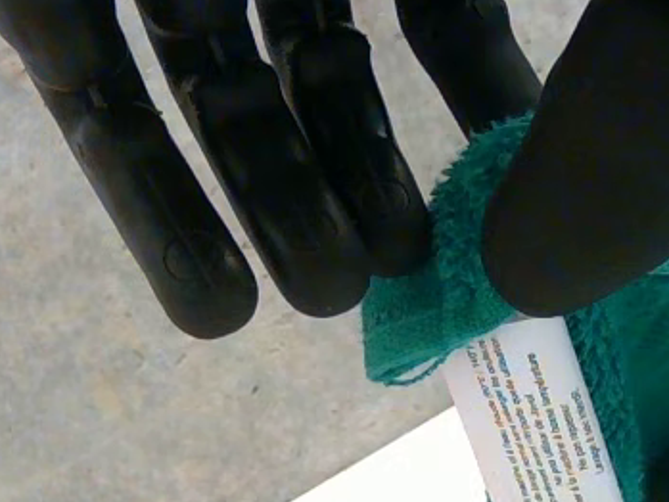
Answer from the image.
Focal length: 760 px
> If you stretched a string from the spot at <96, 309> straight to the spot at <104, 320>, how long would it be (centimeters)? Just the number.
1.1
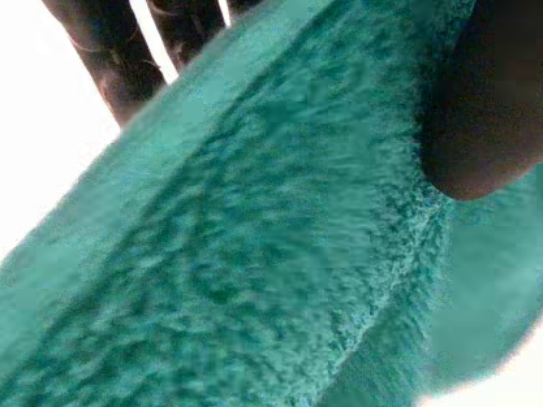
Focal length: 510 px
> If you stretched a string from the spot at <55, 42> straight to the spot at <85, 86>, how long would it be (centimeters)? Just the number.
7.1
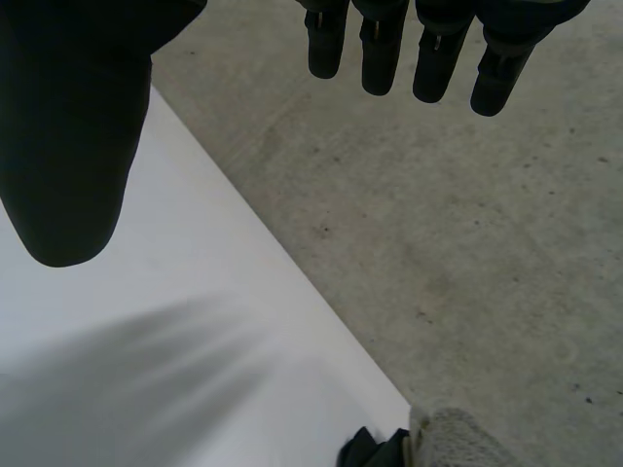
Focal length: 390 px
> If you stretched a string from the concrete floor seen at <467, 244> straight to the spot at <580, 238>, how long would it be (centimeters)? Just the number.
15.1
